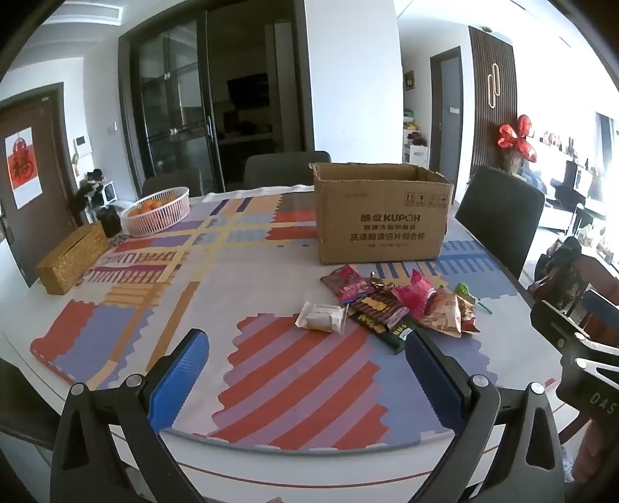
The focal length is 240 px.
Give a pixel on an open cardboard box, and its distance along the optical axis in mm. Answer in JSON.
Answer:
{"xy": [381, 216], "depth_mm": 358}

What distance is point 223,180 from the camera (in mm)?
1701

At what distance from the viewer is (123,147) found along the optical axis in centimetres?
139.1

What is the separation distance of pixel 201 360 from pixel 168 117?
6.754ft

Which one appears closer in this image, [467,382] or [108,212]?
[467,382]

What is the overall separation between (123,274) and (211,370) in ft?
1.245

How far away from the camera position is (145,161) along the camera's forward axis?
1563mm

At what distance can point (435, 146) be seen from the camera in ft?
9.570

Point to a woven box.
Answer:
(71, 257)

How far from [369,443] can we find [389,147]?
161.6cm

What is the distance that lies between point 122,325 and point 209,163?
1.648 m

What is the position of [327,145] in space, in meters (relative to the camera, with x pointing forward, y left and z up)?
(1.411, -0.137, 0.767)

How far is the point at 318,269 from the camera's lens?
409mm

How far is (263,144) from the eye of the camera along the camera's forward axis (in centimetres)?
238.3

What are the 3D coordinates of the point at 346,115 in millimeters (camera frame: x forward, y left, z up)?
(1290, -250, 936)

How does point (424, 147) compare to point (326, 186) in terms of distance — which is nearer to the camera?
point (326, 186)

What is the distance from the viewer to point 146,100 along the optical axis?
1.274 m

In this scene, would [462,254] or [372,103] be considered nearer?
[462,254]

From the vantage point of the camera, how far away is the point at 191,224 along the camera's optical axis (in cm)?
62.0

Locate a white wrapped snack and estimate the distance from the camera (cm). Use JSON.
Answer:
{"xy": [320, 317], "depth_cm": 28.8}
